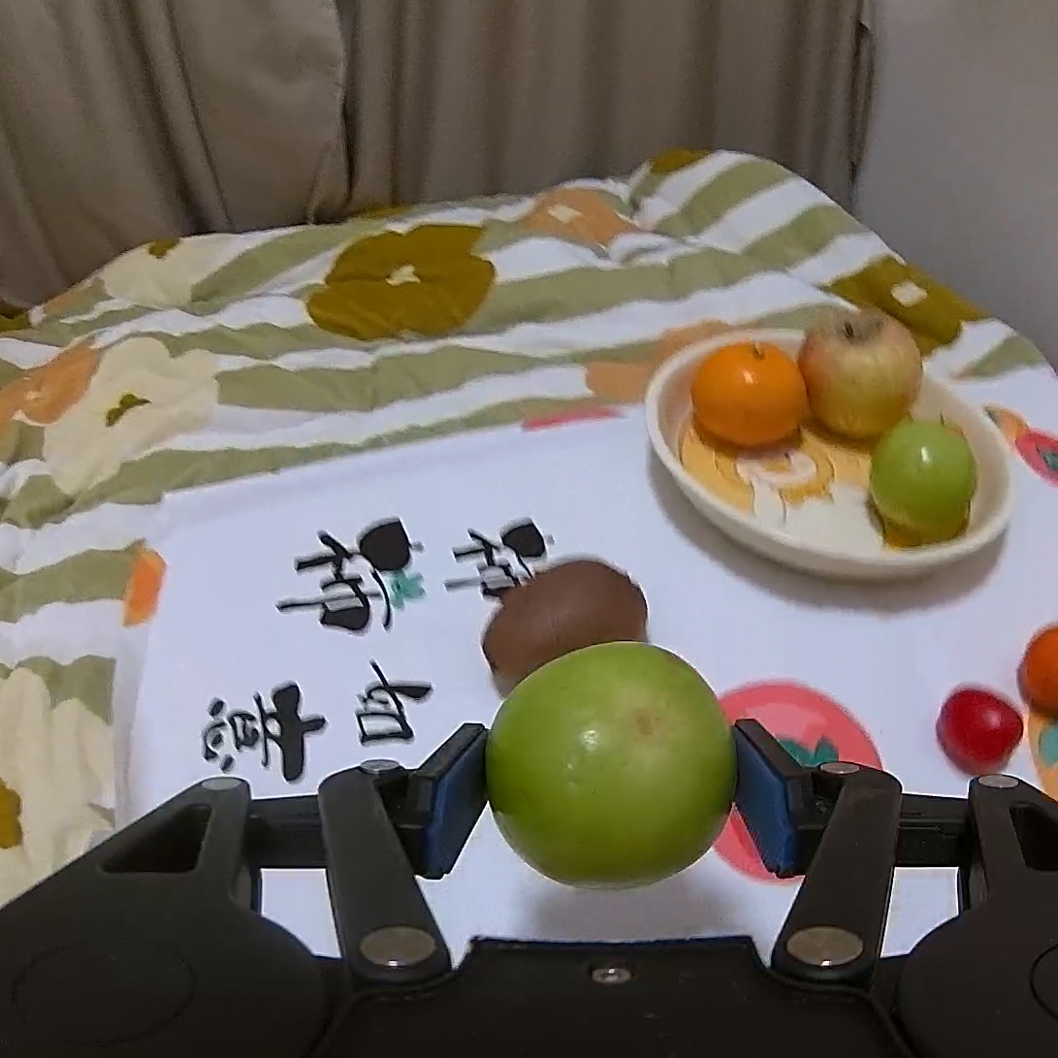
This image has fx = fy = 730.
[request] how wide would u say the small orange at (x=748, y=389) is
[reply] about 6.1cm
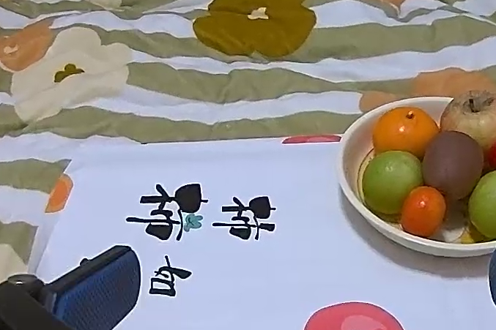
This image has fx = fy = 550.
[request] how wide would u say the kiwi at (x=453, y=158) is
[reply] about 4.9cm
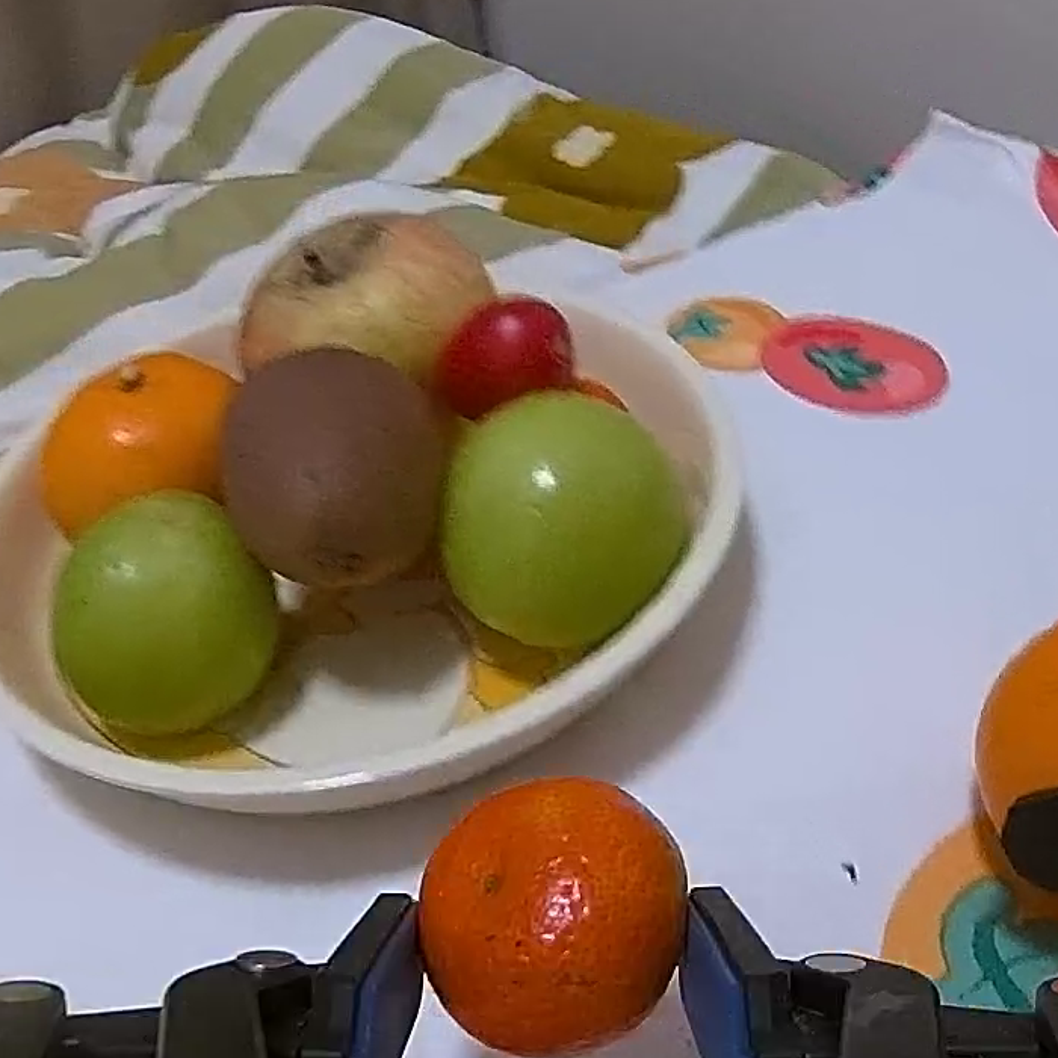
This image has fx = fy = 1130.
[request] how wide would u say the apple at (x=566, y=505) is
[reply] about 5.2cm
